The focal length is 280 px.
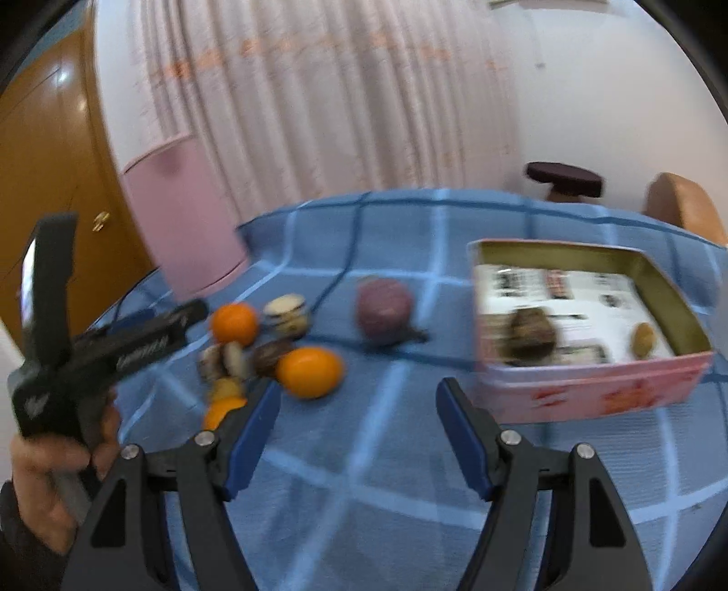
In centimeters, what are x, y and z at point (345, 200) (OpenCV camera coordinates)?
(-1.4, -15.2, 36.3)

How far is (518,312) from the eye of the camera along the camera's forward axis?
173 millimetres

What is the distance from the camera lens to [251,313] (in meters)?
0.245

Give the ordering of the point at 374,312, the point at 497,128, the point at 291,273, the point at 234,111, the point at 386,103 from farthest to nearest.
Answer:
the point at 497,128, the point at 386,103, the point at 234,111, the point at 291,273, the point at 374,312

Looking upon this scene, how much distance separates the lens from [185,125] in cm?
63.4

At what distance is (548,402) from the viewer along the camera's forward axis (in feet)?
0.390

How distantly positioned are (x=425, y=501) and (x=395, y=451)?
3.5 centimetres

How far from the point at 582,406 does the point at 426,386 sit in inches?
4.13

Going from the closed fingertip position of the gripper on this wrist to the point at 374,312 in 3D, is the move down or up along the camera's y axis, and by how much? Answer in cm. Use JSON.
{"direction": "up", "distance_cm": 3.6}

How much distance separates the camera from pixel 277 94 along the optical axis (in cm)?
80.7

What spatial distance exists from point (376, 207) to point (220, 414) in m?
0.291

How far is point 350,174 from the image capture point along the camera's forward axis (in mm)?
1124

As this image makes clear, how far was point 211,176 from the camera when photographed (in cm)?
32.7

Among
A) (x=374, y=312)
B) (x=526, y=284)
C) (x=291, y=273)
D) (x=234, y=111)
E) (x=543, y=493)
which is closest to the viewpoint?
(x=543, y=493)

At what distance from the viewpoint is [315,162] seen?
1.027m

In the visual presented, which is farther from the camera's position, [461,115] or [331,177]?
[461,115]

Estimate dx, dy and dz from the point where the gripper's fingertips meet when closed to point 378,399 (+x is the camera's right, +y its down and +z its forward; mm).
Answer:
(14, 21, 45)

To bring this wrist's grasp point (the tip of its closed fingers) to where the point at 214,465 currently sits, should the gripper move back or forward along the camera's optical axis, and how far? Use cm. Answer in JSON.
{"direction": "back", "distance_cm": 6.6}

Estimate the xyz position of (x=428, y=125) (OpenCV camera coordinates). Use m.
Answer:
(0.389, -0.993, 1.214)

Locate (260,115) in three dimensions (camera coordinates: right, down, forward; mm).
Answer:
(-348, -716, 789)

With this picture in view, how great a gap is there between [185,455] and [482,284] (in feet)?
0.814

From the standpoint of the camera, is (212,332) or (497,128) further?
(497,128)

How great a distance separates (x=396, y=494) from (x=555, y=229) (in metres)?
0.292

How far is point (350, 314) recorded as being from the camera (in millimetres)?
254

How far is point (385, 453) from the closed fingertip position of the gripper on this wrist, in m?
0.049

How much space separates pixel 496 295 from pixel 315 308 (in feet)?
0.565

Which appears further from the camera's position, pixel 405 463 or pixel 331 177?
pixel 331 177
